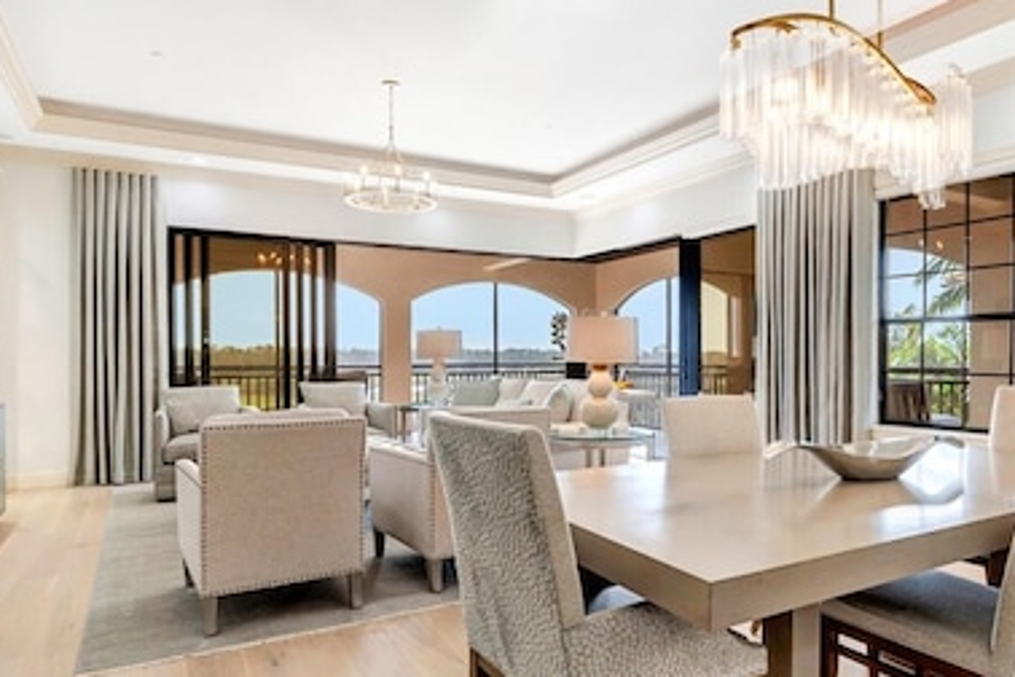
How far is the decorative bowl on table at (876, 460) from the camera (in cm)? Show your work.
Edges: (799, 446), (937, 439)
Physical size ~ 40.2 cm
Size in pixels = sqrt((937 - 799)**2 + (446 - 439)**2) = 138 px
Focal length ~ 740 px
Distance = focal length * physical size / size in pixels = 740 * 40.2 / 138 = 215.6 cm
